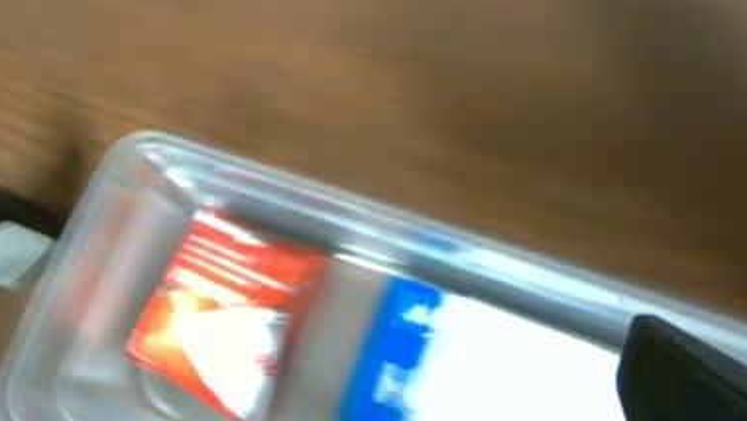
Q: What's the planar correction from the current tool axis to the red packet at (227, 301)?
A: Move the gripper 37 mm to the left and 128 mm down.
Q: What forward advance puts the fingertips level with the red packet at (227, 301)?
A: The red packet at (227, 301): 167 mm.
